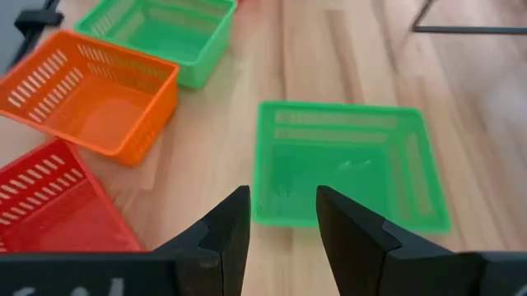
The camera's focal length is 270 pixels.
- Estimate how much forward motion is left before the fingertips draw even with the red basket at column 59, row 214. Report lengths in mm. Format: JSON
- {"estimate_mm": 116}
- Would a move to the left bring the gripper in line with the red basket at column 59, row 214? Format: JSON
- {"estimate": true}
- To center the orange basket at column 90, row 90 on the gripper's axis, what sideways and vertical motion is required? Report lengths in mm. Format: JSON Use signs: + is right and up.
- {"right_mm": -214, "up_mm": 11}
- The green basket at column 354, row 148 within 500 millimeters of the fingers' ends? Format: JSON
- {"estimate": true}
- Moving forward 300 millimeters along where it's aimed, does the hand stay short of the orange basket at column 90, row 90? Format: JSON
- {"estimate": false}
